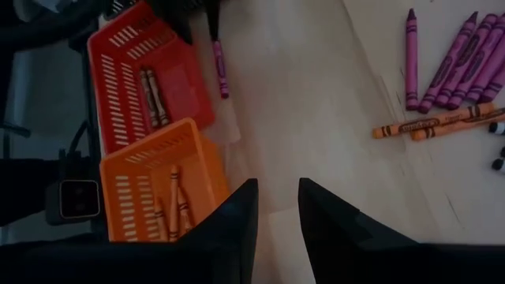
The approach-axis offset between the TCP and the magenta crayon near 465,32 is 5.1 in.
The lateral offset of the red basket near 137,42 from the gripper fingertips is 6.0 in left.
The orange basket near 136,166 lies at roughly 10.7 in from the camera.
The in-plane displacement between the gripper axis and the magenta crayon near 465,32 amounts to 6.4 in right and 2.6 in up.
The gap between the jaw tips and the brown-orange crayon stick near 470,113 is about 7.1 in.
Along the gripper's pointing direction, the red basket near 137,42 lies ahead of the fingertips by 9.3 in.
To reach the orange basket near 136,166, the hand has to go left.
